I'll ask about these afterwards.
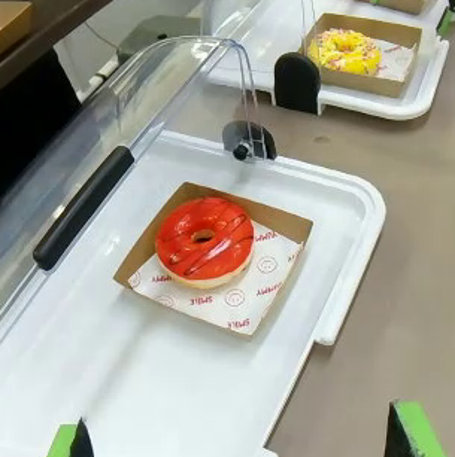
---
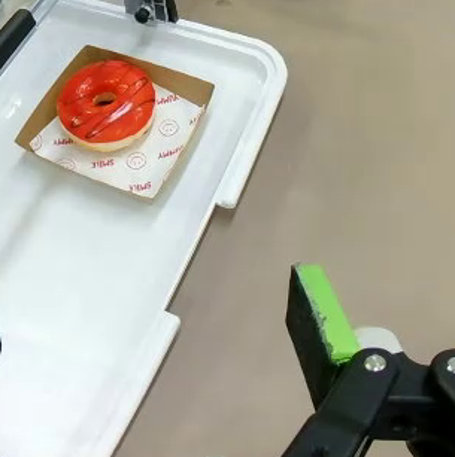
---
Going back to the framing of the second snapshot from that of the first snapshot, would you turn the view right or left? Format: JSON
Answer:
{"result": "right"}
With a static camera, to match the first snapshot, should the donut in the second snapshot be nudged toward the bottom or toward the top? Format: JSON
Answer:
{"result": "toward the bottom"}
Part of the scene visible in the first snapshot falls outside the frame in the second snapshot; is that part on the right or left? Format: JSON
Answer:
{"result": "left"}
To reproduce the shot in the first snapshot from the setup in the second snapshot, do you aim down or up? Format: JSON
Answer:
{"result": "up"}
